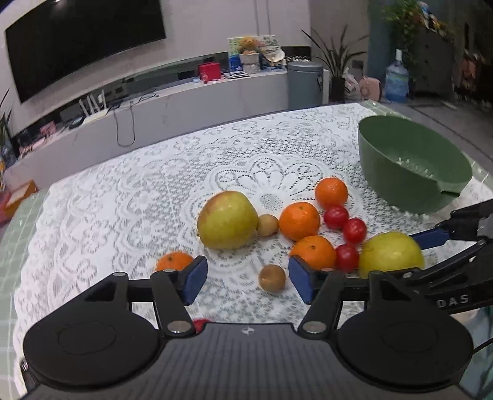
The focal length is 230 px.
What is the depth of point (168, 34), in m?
1.217
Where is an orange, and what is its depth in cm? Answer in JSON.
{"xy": [300, 218], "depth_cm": 23.9}
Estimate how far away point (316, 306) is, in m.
0.072
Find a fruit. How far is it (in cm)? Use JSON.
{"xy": [228, 218], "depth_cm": 22.8}
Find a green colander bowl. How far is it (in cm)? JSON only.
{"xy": [418, 164], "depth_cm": 33.2}
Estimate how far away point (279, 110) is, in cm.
163.9
